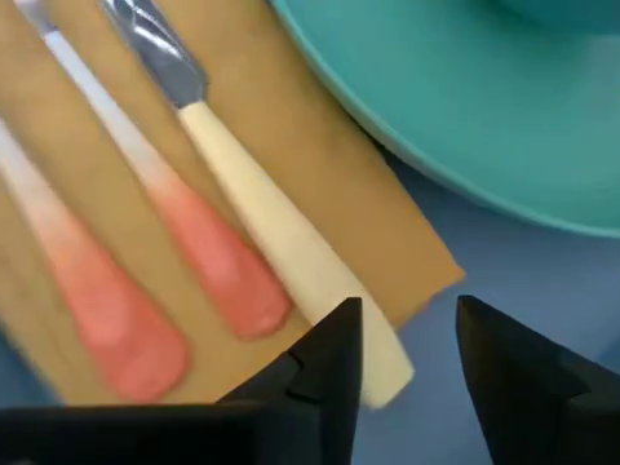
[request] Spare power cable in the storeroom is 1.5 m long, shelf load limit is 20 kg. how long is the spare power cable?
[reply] 1.5 m
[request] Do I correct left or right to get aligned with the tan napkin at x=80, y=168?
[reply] Left.
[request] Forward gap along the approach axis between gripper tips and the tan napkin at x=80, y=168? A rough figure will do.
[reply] 2 cm.
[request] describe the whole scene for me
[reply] A place setting on a blue surface, seen from close above. Three utensils lie on a tan napkin-like sheet, two with white-to-red handles and one with a cream handle, next to a teal plate. Black gripper fingers show along the bottom edge.
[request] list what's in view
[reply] Three utensils, tan napkin, teal plate, part of another teal dish, blue surface, black gripper fingers
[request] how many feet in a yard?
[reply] 3 feet
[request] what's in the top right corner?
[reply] It's a teal plate with part of another teal dish on it.
